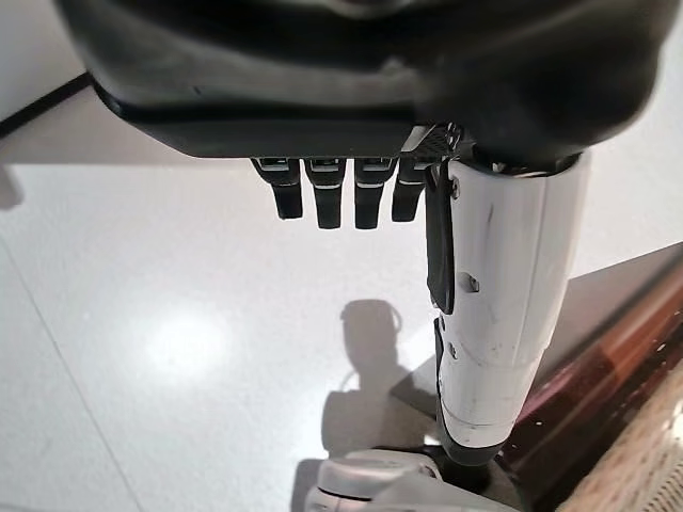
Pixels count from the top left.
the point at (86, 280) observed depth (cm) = 64.2
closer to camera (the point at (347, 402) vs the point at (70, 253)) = point at (347, 402)
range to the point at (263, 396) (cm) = 56.1
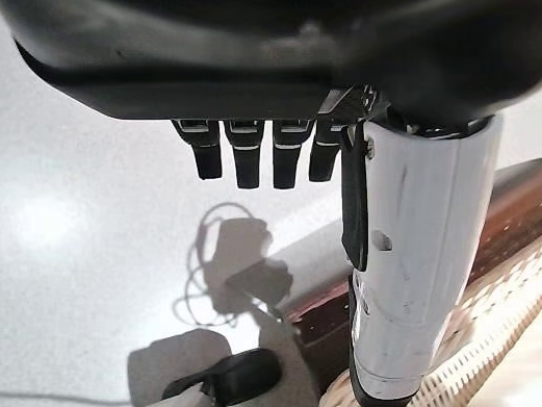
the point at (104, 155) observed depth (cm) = 55.0
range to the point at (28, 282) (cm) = 49.2
